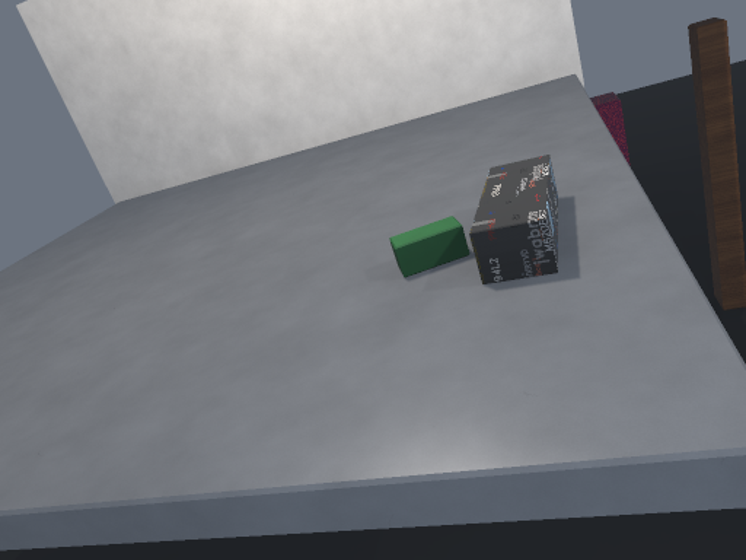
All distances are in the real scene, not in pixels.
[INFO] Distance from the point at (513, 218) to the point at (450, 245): 7.0 centimetres
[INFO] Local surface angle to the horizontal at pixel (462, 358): 0°
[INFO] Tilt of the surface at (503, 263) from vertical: 0°
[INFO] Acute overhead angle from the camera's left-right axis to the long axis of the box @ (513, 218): 74°
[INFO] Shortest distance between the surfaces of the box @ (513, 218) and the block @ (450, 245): 1.5 centimetres
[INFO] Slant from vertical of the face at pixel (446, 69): 0°
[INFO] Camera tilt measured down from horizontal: 22°
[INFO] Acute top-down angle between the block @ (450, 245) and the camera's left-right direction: 8°
